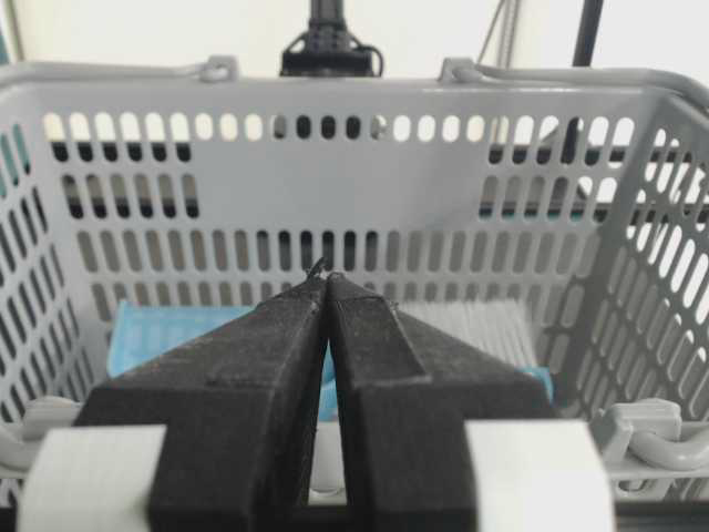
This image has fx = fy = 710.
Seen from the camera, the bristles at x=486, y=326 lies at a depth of 497mm.
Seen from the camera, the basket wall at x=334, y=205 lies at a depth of 514mm.
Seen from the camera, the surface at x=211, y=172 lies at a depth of 498mm.
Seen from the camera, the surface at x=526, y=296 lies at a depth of 554mm.
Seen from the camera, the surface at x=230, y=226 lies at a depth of 521mm.
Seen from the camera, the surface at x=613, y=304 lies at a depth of 514mm.
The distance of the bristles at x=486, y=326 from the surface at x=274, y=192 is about 179mm.
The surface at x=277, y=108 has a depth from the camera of 465mm.
